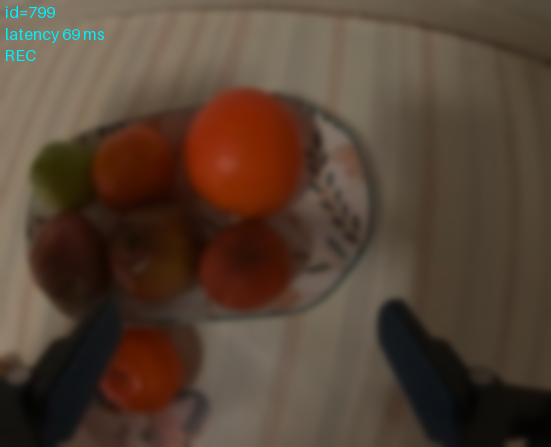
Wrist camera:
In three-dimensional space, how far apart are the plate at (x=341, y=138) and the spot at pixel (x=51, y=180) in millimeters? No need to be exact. roughly 214 mm
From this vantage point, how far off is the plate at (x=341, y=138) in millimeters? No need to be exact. Estimated at 241 mm.
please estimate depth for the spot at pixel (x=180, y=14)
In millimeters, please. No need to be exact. 317 mm from the camera.
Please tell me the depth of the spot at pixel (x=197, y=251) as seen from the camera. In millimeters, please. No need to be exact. I'd estimate 212 mm.
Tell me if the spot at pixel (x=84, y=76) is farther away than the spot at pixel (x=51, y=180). yes
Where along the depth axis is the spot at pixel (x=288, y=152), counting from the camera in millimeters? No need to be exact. 201 mm, roughly.
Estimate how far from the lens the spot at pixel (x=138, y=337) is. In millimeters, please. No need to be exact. I'd say 214 mm.
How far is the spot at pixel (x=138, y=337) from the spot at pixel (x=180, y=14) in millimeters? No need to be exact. Roughly 317 mm in a straight line.
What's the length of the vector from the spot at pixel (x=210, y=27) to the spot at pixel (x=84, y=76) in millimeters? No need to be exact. They're about 147 mm apart.
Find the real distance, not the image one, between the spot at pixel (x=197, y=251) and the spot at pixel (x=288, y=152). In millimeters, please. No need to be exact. Approximately 81 mm.
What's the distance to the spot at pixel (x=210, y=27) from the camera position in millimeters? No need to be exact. It's about 310 mm away.
